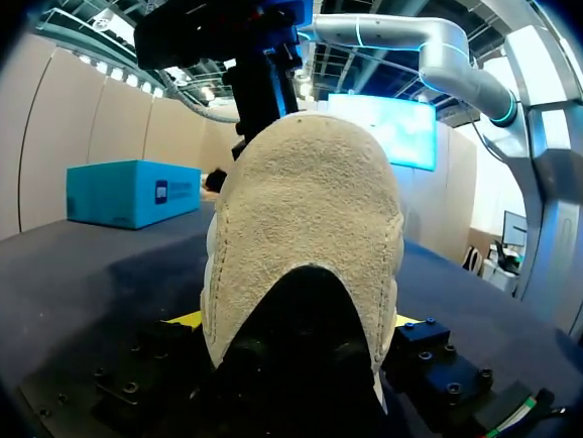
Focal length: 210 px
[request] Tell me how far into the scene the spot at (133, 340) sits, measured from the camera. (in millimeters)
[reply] Estimated at 96 millimeters.
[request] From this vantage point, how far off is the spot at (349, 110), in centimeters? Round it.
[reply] Looks like 177 centimeters.
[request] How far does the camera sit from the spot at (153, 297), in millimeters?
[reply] Estimated at 154 millimeters.
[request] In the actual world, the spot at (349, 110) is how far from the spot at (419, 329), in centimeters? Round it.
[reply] Around 207 centimeters, point to point.
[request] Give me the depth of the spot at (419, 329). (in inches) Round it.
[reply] 3 inches or so.
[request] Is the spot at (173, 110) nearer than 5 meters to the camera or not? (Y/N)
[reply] Y
